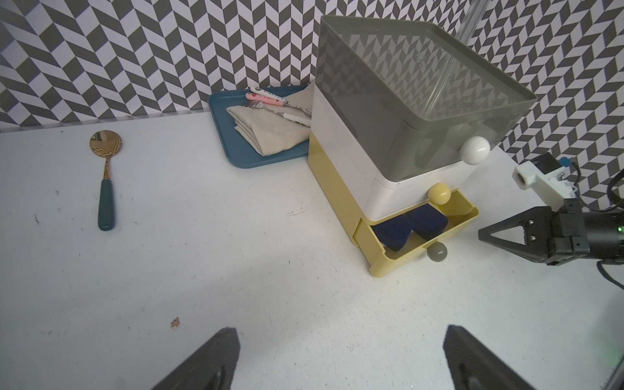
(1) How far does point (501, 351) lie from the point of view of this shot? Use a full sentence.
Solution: Along the camera's viewing axis, point (501, 351) is 31.2 cm out.
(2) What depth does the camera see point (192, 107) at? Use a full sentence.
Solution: Relative to the camera, point (192, 107) sits at a depth of 46.9 cm.
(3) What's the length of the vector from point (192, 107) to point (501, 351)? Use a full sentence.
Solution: The vector from point (192, 107) to point (501, 351) has a length of 69.0 cm.
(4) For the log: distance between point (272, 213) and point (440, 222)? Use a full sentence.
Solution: In the real scene, point (272, 213) and point (440, 222) are separated by 28.1 cm, point to point.
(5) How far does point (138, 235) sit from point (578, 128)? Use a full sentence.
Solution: Taking depth into account, point (578, 128) and point (138, 235) are 92.7 cm apart.
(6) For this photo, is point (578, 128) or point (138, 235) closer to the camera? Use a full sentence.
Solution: Looking at point (578, 128) and point (138, 235), what sits nearer the lens is point (138, 235).
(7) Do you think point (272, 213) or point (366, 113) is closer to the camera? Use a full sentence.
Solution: Of point (272, 213) and point (366, 113), the shallower in depth is point (366, 113).
